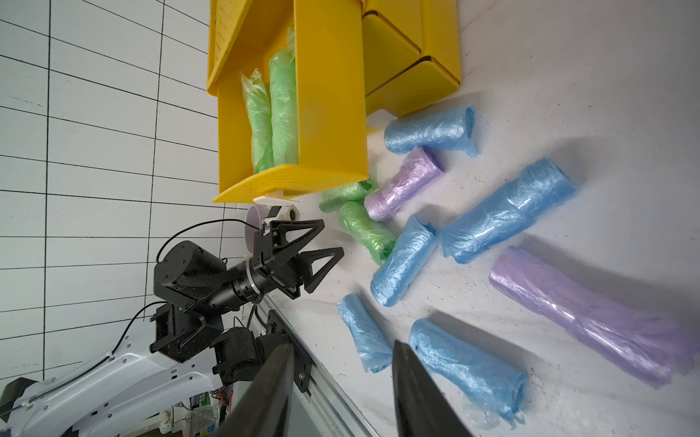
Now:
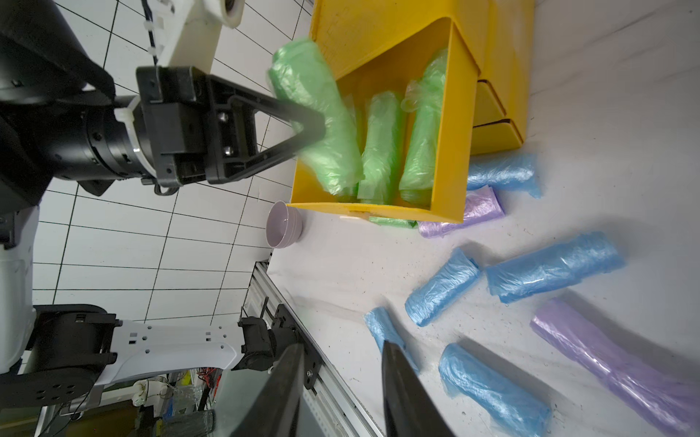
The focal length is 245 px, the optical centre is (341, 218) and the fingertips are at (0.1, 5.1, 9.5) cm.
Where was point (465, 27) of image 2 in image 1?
out of view
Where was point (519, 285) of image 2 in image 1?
[471, 240]
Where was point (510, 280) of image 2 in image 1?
[462, 236]
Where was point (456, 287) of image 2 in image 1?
[413, 256]
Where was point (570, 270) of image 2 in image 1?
[518, 210]
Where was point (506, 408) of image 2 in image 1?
[474, 381]
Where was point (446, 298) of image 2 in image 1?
[406, 271]
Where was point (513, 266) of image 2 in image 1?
[465, 220]
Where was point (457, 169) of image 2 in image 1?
[343, 113]
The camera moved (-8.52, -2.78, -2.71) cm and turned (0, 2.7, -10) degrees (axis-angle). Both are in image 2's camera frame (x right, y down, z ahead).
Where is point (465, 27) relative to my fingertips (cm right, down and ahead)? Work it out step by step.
Same point in image 1: out of view, so can't triangulate
Depth by eye ≈ 17.8 cm
Right of the camera ≈ 9.0 cm
Down from the camera ≈ -12.9 cm
From the fingertips = (right, down, depth) - fingertips = (9.0, -12.9, 17.8) - (0.1, 5.1, 9.5) = (8.9, -18.0, 8.3) cm
Between the fingers? no
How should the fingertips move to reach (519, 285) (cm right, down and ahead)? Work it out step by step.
Same point in image 1: (471, 240)
Lens distortion: small
Without the rotation = (471, 240) rotated by (0, -2.7, 10) degrees = (451, 260)
Disparity in x = 451 - 519 = -68 px
Pixels from centre = 451 - 341 = 110 px
Depth = (focal length * move right - pixels from centre * move ahead) / disparity = (245 * (-8.52) - 110 * (-2.71)) / (-68) = (-2087.4 - (-298.1)) / (-68) = -1789.3 / (-68) = 26.3 cm
Right of the camera ≈ 19.2 cm
Down from the camera ≈ 6.8 cm
From the fingertips = (right, down, depth) - fingertips = (19.2, 6.8, 26.3) - (0.1, 5.1, 9.5) = (19.1, 1.7, 16.8) cm
Between the fingers? no
